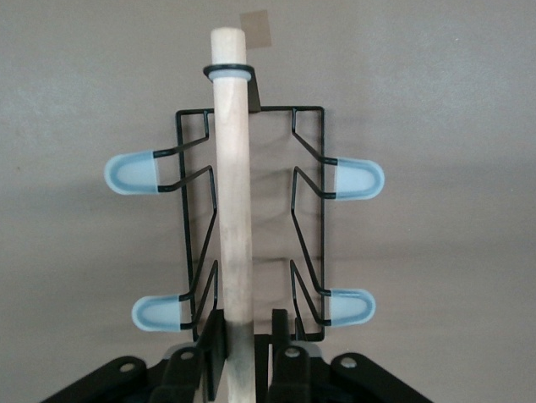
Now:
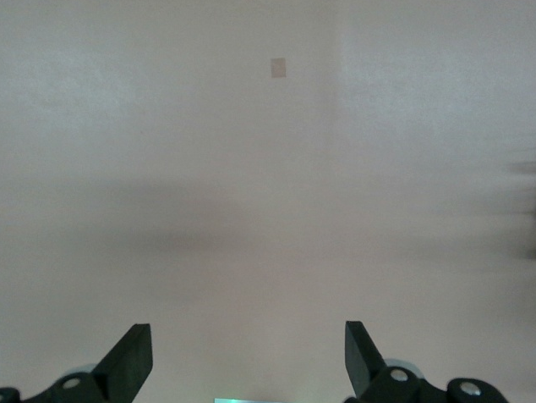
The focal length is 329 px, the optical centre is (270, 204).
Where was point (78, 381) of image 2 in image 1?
on the gripper
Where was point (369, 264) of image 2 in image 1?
[441, 360]
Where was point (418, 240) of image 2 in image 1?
[523, 314]
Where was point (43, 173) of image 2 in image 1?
out of view
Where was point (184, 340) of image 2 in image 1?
out of view
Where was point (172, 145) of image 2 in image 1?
[78, 187]
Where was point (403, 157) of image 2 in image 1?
[493, 174]
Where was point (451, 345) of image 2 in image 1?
out of view
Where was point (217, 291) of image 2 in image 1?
out of view
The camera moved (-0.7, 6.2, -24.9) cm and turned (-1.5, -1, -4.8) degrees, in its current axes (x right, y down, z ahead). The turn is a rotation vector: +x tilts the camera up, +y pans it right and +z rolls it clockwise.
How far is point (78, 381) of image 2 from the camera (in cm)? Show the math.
In image 1: it moves with the camera, so can't triangulate
Depth by eye ≈ 10.4 cm
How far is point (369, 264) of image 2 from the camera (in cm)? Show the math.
In image 1: (441, 360)
Lens distortion: small
Without the rotation = (441, 360) rotated by (1.5, 1, 4.8) degrees = (433, 365)
Disparity in y = 365 − 264 = 101 px
Pixels from centre = 365 − 204 = 161 px
Depth = (focal length × move down − pixels from centre × move ahead) ÷ disparity = (329 × 6.2 − 161 × (-24.9)) ÷ 101 = (2039.8 − (-4008.9)) ÷ 101 = 6048.7 ÷ 101 = 59.9 cm
